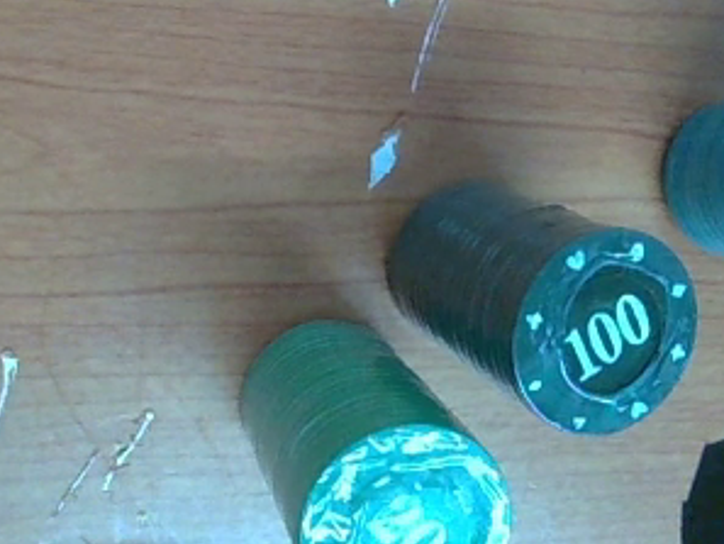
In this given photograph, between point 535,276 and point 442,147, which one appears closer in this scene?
point 535,276

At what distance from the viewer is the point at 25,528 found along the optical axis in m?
0.206

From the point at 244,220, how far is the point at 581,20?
0.092m

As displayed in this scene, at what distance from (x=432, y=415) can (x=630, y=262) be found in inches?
1.73

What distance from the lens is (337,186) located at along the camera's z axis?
21.3 cm

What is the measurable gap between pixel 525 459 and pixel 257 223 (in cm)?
9.0

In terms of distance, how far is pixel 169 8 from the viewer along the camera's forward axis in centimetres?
19.2

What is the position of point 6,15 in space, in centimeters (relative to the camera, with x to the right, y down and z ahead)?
(-7.2, -5.1, 18.1)

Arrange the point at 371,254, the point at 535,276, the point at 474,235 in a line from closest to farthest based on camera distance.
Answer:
the point at 535,276 < the point at 474,235 < the point at 371,254

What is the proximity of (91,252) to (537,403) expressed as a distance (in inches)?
3.70

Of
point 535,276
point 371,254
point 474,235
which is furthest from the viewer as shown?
point 371,254

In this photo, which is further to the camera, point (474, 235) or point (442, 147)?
point (442, 147)

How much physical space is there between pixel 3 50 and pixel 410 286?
99mm

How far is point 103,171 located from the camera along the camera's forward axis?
195 millimetres

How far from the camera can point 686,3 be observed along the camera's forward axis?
0.232 m

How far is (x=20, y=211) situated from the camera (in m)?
0.191

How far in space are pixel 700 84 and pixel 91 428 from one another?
0.541 ft

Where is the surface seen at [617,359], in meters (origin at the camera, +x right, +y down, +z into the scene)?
(0.045, 0.015, 0.179)

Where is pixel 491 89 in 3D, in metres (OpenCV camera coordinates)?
(0.029, -0.042, 0.220)

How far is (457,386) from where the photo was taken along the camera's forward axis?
234mm

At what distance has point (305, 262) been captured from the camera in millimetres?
214

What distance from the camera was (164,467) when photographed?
214mm
